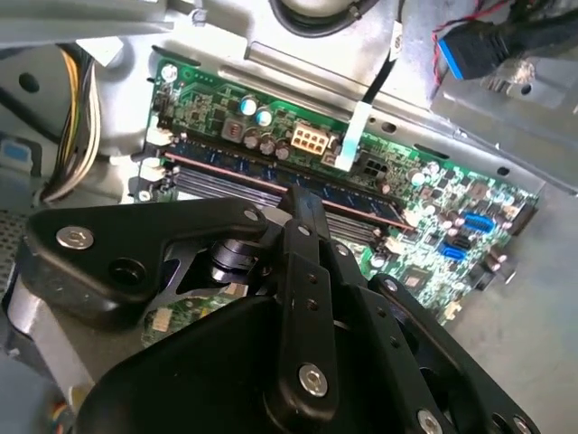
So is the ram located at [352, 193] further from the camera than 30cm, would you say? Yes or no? no
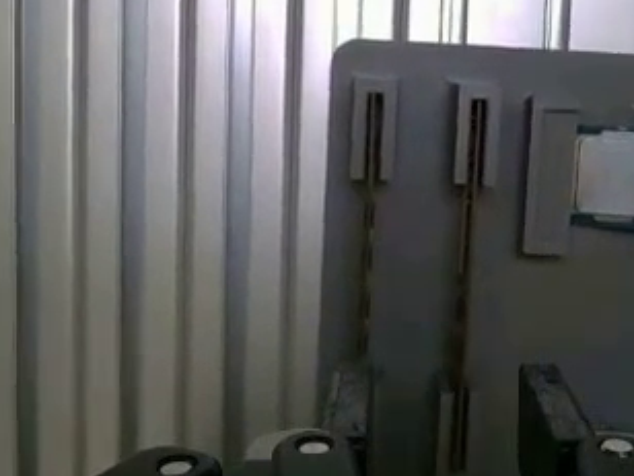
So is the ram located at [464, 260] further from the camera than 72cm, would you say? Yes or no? no
